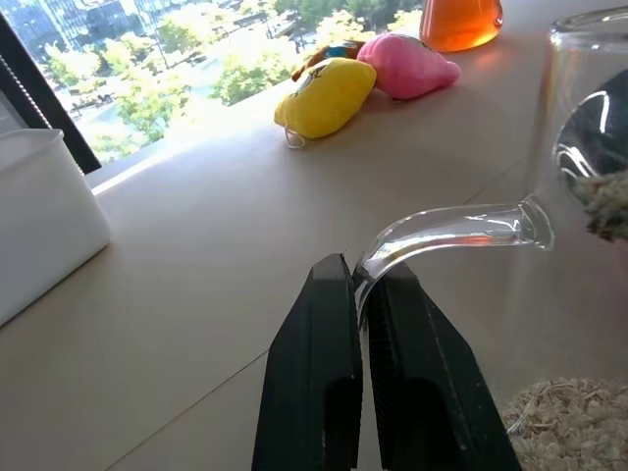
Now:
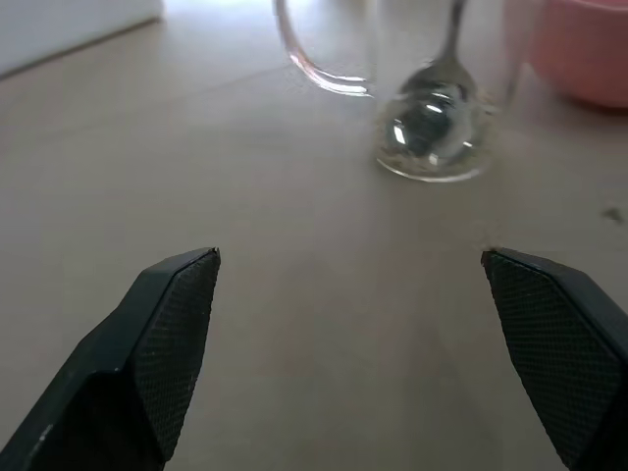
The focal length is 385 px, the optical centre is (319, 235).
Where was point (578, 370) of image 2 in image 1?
on the gripper
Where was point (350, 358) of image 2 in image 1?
out of view
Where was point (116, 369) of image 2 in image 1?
on the gripper
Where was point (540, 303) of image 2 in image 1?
on the gripper
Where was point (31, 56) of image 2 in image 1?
out of view
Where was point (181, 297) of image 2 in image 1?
on the gripper
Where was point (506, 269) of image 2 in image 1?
on the gripper
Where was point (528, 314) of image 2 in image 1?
on the gripper
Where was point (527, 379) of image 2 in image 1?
on the gripper
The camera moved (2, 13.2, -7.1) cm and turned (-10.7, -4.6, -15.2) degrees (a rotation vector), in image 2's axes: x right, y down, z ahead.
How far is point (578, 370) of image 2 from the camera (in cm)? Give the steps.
In image 1: it moves with the camera, so can't triangulate
Depth: about 6.5 cm
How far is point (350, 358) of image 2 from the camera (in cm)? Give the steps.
In image 1: out of view, so can't triangulate
Depth: about 12.0 cm
